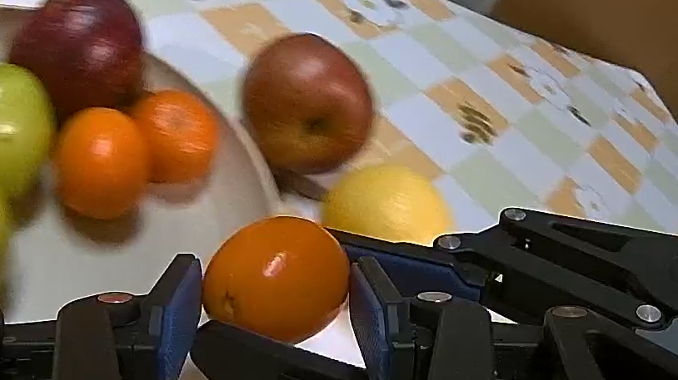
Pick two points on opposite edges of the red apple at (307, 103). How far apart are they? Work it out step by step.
Actual size ≈ 5.6 cm
Edges: (252, 136), (361, 72)
Size in pixels = √((361 − 252)² + (136 − 72)²) = 126 px
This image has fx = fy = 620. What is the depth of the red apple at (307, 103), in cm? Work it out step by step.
Distance from the camera = focal length × actual size ÷ size in pixels = 620 × 5.6 ÷ 126 = 27.6 cm
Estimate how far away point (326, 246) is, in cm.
15.9
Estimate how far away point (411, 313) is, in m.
0.11
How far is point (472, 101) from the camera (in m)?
0.43
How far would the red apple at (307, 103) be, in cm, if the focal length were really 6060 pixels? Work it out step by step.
Distance from the camera = focal length × actual size ÷ size in pixels = 6060 × 5.6 ÷ 126 = 269.3 cm
